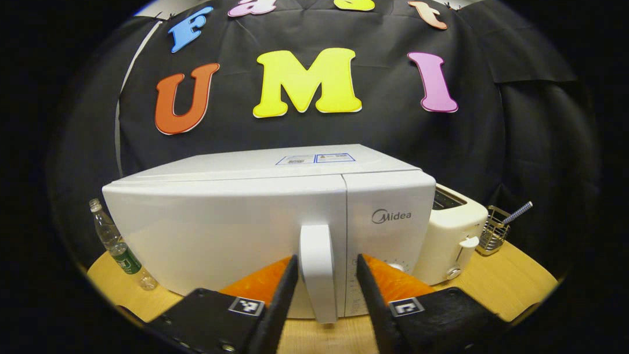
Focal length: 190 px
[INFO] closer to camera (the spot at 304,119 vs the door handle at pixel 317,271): door handle at pixel 317,271
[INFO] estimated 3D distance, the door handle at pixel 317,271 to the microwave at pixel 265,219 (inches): 2.0
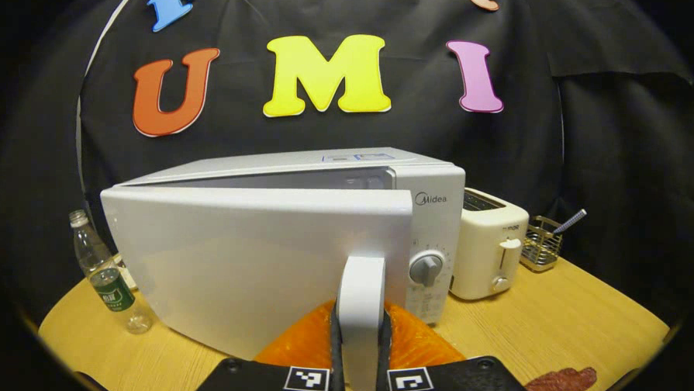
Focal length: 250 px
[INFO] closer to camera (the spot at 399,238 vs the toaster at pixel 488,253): spot at 399,238
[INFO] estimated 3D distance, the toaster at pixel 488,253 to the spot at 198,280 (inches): 12.9
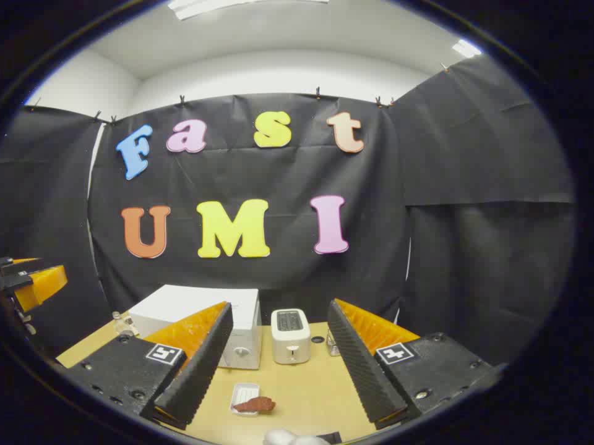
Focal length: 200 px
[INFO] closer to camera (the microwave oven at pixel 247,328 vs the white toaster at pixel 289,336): microwave oven
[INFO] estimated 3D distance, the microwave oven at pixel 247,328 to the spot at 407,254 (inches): 34.8
